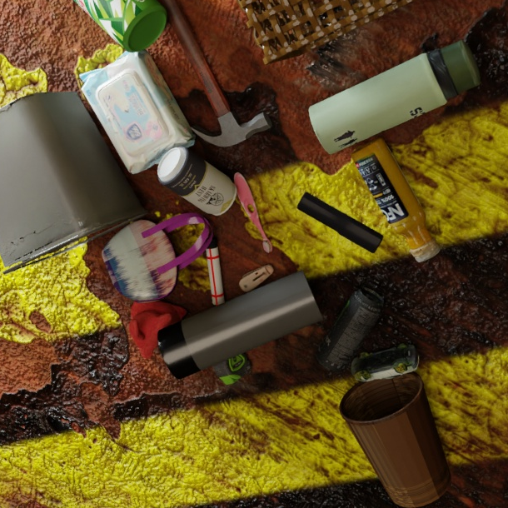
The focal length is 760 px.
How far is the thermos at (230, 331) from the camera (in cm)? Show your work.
Edge pixels: (161, 356), (312, 294)
Real span parallel to the image plane ~ 24.9 cm
Apparent span = sqrt((312 - 161)**2 + (356 - 294)**2) = 163 px
Depth = focal length * real span / apparent span = 760 * 24.9 / 163 = 116.1 cm
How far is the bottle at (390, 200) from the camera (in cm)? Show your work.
Edge pixels: (365, 145), (429, 259)
Real span parallel to the image plane ~ 18.9 cm
Apparent span = sqrt((429 - 365)**2 + (259 - 145)**2) = 131 px
Depth = focal length * real span / apparent span = 760 * 18.9 / 131 = 109.6 cm
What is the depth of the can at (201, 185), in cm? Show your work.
Edge pixels: (161, 158), (232, 204)
Real span parallel to the image plane ~ 12.7 cm
Apparent span = sqrt((232 - 161)**2 + (204 - 158)**2) = 85 px
Depth = focal length * real span / apparent span = 760 * 12.7 / 85 = 113.6 cm
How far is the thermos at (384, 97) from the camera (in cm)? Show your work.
Edge pixels: (315, 135), (474, 59)
Real span parallel to the image plane ~ 24.3 cm
Apparent span = sqrt((474 - 315)**2 + (135 - 59)**2) = 176 px
Depth = focal length * real span / apparent span = 760 * 24.3 / 176 = 104.9 cm
